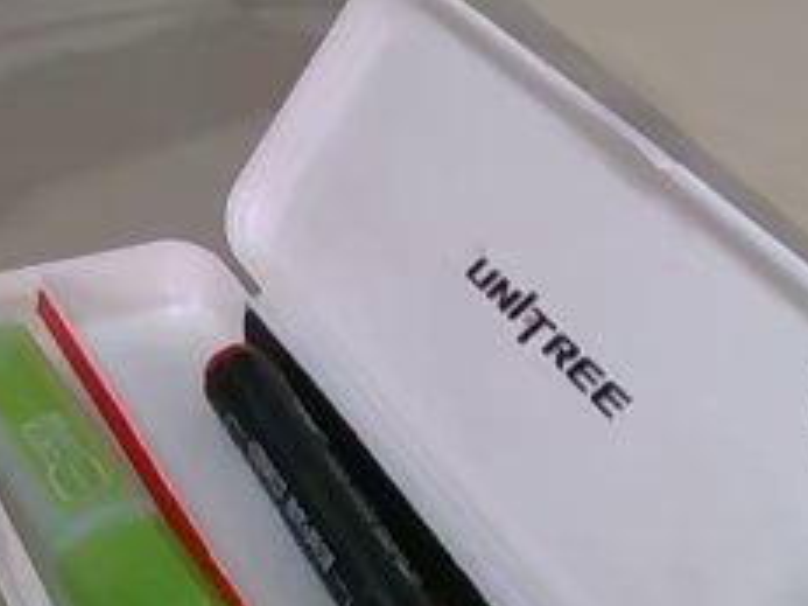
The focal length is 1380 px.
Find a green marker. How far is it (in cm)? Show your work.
Position in the image: (96, 534)
Opposite edges: (30, 543), (131, 474)
Apparent span = √((131 - 30)² + (543 - 474)²) = 122 px
True span ≈ 2.6 cm
Distance from the camera = focal length · true span / apparent span = 1380 · 2.6 / 122 = 29.4 cm
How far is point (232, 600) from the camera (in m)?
0.272
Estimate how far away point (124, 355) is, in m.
0.347
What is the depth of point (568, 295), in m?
0.291
